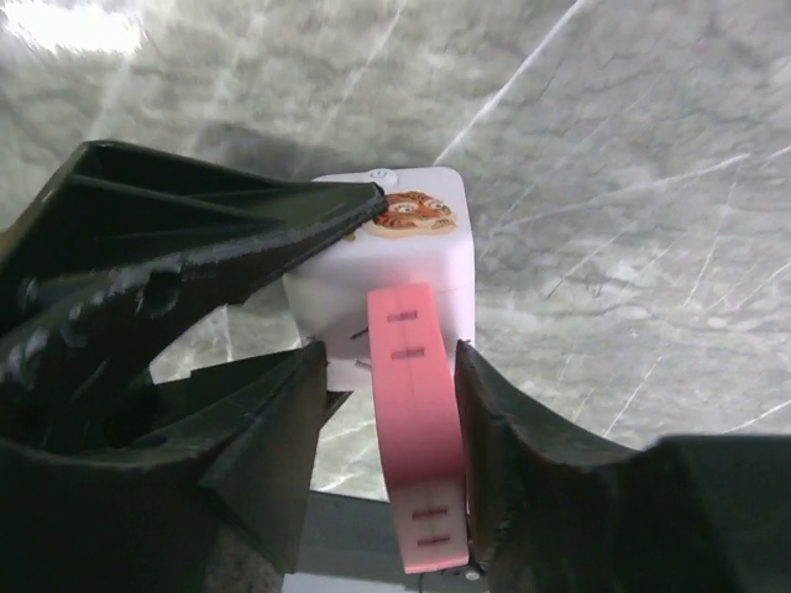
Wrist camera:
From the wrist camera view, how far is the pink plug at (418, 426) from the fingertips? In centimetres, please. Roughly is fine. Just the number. 4
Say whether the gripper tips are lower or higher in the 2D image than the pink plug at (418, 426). Higher
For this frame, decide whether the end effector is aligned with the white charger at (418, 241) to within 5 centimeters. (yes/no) Yes
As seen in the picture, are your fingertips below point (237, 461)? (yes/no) No
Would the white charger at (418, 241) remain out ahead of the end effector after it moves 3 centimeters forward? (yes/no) No
